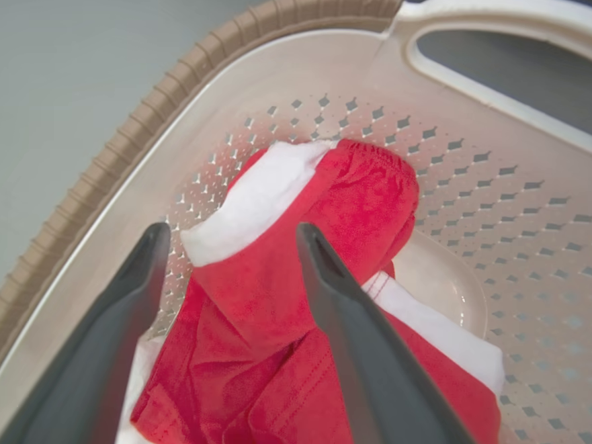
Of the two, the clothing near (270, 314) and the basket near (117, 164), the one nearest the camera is the basket.
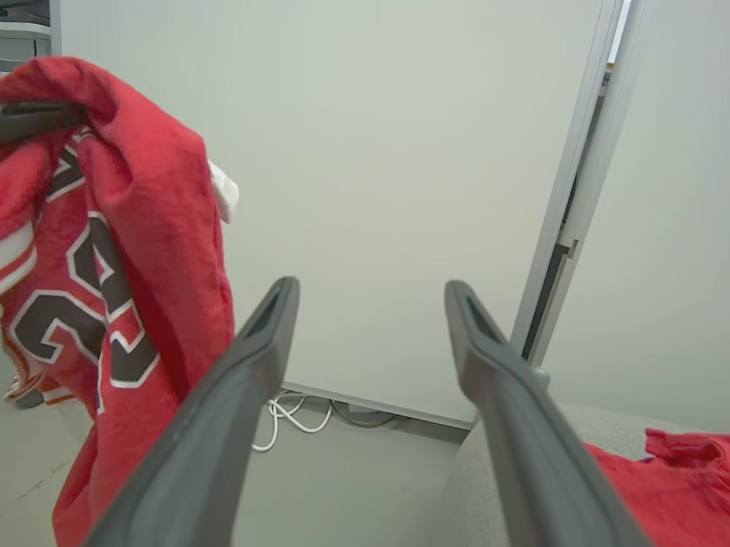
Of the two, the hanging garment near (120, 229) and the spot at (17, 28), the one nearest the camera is the hanging garment near (120, 229).
